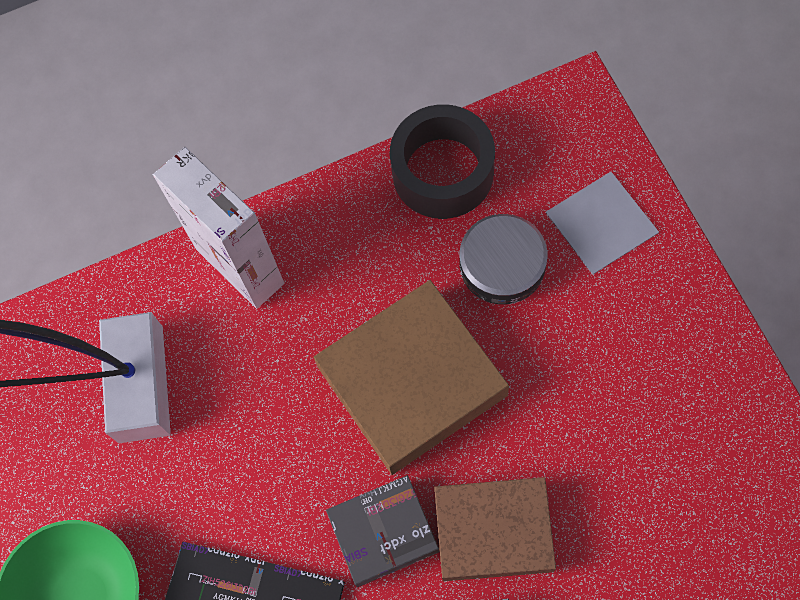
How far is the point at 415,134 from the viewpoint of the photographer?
115.6cm

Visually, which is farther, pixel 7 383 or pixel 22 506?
pixel 22 506

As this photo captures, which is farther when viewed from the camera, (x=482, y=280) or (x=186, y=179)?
(x=482, y=280)

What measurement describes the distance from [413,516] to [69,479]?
1.089 ft

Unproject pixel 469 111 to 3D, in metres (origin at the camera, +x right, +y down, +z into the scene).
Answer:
(0.069, -0.188, 1.145)

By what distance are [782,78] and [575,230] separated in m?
1.204

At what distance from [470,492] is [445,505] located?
2.5 cm

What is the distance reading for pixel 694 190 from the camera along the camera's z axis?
2.093 m

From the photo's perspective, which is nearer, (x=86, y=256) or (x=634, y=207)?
(x=634, y=207)

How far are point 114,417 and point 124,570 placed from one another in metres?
0.139

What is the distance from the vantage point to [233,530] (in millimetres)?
1065

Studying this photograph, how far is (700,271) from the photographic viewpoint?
1.127 m

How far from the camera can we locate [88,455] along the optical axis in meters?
1.096

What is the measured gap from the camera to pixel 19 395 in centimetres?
112.0

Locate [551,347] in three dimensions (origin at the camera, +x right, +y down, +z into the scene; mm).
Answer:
(146, 46, 1108)

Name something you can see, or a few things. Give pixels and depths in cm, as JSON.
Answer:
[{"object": "box", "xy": [411, 376], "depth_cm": 106.5}]

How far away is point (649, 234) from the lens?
1.139 m

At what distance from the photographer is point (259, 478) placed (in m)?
1.080
